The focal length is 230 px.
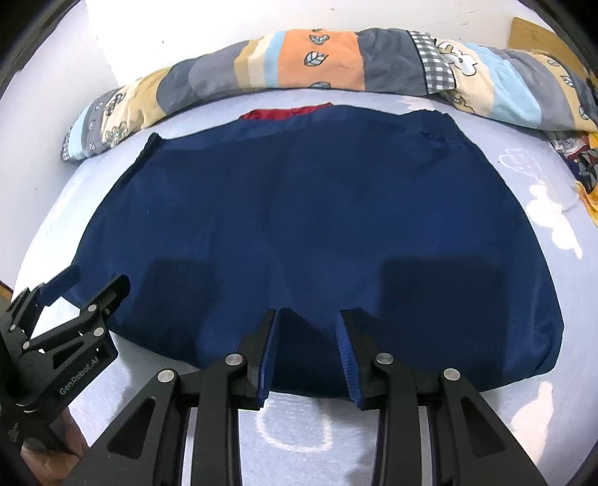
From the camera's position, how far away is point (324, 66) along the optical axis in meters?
0.329

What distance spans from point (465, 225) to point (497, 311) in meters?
0.071

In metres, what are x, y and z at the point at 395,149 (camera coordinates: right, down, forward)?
(0.092, -0.105, 0.198)

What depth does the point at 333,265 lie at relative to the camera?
0.469ft

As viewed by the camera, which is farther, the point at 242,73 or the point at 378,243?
the point at 242,73

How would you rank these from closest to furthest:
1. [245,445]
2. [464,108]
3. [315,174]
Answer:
[245,445], [315,174], [464,108]

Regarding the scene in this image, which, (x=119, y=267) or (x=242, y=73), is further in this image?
(x=242, y=73)

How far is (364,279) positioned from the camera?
13.6 centimetres

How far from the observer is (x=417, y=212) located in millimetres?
157

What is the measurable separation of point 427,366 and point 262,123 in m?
0.332

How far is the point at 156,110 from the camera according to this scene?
1.370 ft

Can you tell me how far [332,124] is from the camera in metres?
0.225

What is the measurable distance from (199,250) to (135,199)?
176 mm

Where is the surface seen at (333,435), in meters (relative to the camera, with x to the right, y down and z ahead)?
(0.020, 0.115, 0.113)

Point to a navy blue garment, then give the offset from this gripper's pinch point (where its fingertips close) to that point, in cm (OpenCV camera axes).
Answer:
(318,206), offset (1.0, -7.2, 3.6)

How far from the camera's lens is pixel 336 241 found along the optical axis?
0.492ft

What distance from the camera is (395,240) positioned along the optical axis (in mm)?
146

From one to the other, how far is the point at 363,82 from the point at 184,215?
400mm

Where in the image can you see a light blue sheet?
(542, 393)

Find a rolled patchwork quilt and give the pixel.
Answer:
[318, 56]
